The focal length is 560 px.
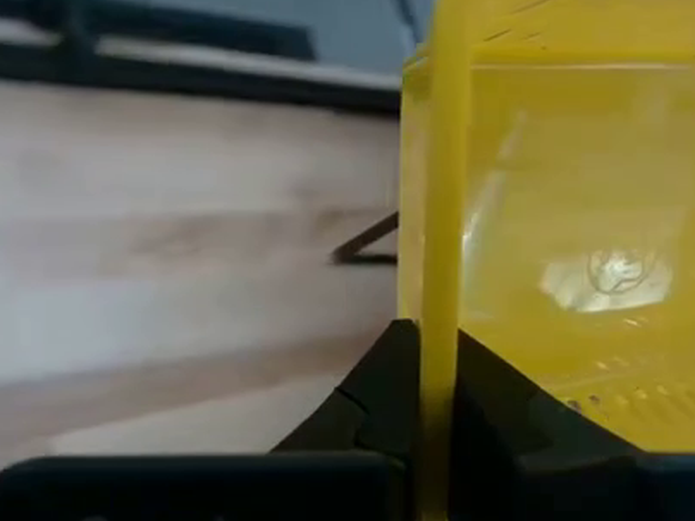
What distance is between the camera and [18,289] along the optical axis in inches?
12.98

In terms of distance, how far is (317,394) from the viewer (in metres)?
0.41

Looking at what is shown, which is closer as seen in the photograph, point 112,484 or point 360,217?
point 112,484

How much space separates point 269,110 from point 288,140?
29mm

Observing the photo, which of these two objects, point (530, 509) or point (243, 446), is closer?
point (530, 509)

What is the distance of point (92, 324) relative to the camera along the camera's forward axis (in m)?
0.34

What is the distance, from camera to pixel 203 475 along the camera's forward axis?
36 mm

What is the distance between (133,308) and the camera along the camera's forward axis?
36.0 centimetres

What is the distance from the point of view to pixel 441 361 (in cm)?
8.1

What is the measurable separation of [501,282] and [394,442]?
0.12 metres

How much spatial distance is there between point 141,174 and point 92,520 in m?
0.38

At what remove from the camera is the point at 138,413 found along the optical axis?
34.2 centimetres

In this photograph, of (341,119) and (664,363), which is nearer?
(664,363)

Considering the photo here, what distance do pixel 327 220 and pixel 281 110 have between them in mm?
102

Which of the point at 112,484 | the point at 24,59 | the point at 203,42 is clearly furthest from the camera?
the point at 203,42

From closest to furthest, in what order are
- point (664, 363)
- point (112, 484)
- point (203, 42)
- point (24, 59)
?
point (112, 484)
point (664, 363)
point (24, 59)
point (203, 42)

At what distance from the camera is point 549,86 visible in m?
0.16

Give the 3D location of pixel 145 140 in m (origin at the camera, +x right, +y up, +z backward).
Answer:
(-0.144, 0.086, -0.399)

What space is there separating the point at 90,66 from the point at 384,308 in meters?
0.28

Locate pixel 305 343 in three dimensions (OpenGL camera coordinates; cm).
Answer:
(-3.1, -6.1, -41.5)

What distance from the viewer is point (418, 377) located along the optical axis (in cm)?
8.1

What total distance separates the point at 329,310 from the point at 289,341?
0.143 feet

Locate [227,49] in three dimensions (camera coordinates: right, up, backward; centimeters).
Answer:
(-9.5, 16.9, -44.3)
